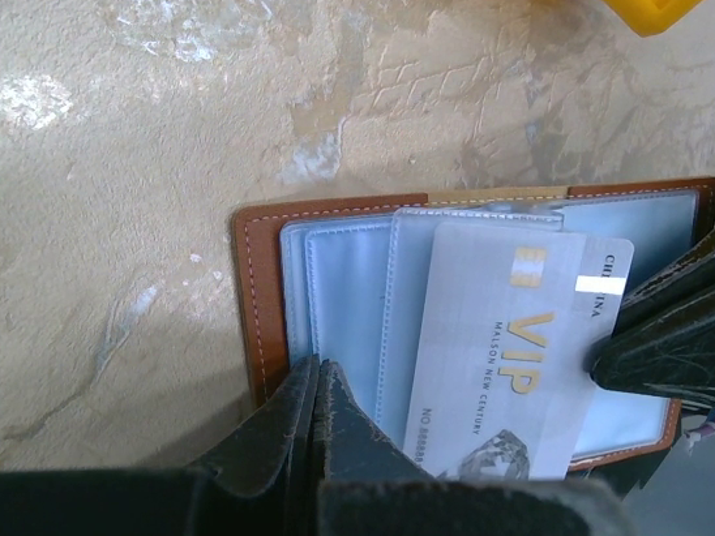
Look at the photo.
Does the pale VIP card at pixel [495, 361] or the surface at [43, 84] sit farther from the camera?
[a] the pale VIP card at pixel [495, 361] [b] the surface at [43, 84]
a
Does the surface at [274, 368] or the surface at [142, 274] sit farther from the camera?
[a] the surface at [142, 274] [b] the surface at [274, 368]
b
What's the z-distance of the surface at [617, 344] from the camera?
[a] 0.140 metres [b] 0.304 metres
a
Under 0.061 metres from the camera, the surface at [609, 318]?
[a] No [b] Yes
a
